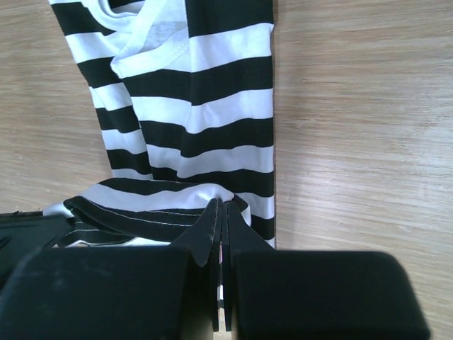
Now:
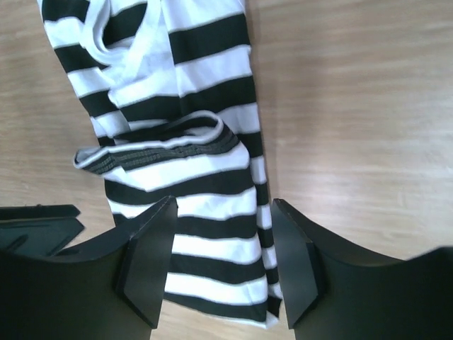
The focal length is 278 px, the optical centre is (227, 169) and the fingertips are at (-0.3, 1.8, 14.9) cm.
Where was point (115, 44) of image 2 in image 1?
[122, 8]
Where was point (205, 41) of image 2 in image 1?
[225, 12]
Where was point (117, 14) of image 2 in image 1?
out of view
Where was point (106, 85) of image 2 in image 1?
[109, 53]
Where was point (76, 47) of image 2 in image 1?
[77, 6]
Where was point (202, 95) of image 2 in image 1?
[215, 75]
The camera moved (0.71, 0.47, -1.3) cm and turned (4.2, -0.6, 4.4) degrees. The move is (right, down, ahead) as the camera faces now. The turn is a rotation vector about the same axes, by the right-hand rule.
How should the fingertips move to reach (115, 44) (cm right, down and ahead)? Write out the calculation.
In image 1: (122, 8)
Lens distortion: small
With the camera's turn undone = (122, 8) rotated by (-4.2, 0.6, -4.4) degrees = (118, 43)
Shift in x = 118 - 115 = 3 px, too small to triangulate
Estimated depth ≈ 20.7 cm
Right of the camera ≈ -8.5 cm
Down from the camera ≈ -9.4 cm
From the fingertips = (right, down, depth) - fingertips = (-8.5, -9.4, 20.7) - (-0.3, 1.8, 14.9) = (-8.2, -11.2, 5.8) cm
Between the fingers? no
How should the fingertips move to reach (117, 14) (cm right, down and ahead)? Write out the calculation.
In image 1: out of view, so can't triangulate
Estimated depth ≈ 19.9 cm
Right of the camera ≈ -8.0 cm
Down from the camera ≈ -11.2 cm
From the fingertips = (right, down, depth) - fingertips = (-8.0, -11.2, 19.9) - (-0.3, 1.8, 14.9) = (-7.7, -13.0, 5.0) cm
Between the fingers? no
